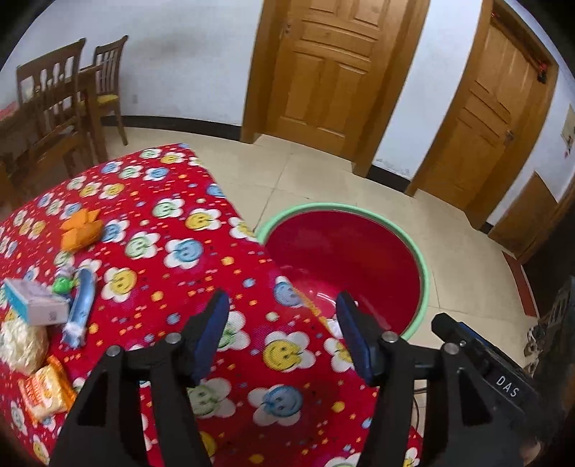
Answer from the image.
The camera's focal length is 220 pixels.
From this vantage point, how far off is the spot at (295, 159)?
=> 1.532 m
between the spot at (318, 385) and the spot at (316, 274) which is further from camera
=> the spot at (316, 274)
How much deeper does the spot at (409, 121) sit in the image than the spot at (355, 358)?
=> 1.075 m
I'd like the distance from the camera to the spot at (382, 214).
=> 1.295 m
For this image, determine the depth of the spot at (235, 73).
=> 1.188 m
